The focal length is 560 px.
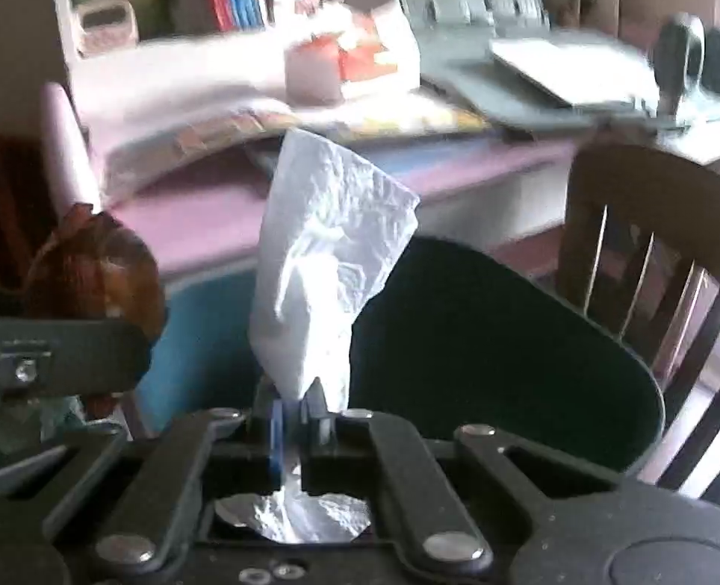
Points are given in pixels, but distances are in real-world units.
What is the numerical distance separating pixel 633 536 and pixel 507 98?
0.57 meters

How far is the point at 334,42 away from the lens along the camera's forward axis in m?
0.53

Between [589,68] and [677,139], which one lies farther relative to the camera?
[589,68]

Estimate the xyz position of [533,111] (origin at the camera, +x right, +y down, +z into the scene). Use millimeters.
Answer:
(184, -184, 538)

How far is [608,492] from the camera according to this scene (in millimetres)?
70

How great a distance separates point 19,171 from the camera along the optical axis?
68.3cm

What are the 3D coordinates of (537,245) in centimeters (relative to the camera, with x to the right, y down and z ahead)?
(19.6, -5.0, 59.2)

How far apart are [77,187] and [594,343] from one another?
35.2 cm

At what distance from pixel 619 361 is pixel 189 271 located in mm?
269

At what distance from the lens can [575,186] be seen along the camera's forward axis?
0.51 meters

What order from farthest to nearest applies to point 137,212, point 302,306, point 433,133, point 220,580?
point 433,133 → point 137,212 → point 302,306 → point 220,580

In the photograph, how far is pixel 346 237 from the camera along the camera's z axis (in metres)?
0.14

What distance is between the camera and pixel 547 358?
0.32 metres

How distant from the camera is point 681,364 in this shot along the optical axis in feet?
1.36

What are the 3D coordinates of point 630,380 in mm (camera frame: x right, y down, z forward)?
(139, 46, 259)

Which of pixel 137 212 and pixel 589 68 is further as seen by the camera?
pixel 589 68

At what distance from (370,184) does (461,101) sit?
478 millimetres

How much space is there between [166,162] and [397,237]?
317 mm

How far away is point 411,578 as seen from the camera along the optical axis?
0.177 ft

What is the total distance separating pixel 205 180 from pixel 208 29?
0.30m

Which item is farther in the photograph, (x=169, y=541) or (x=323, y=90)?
(x=323, y=90)

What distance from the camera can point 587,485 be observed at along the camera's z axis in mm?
73

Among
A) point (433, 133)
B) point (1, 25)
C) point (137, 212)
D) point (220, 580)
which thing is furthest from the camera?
point (1, 25)
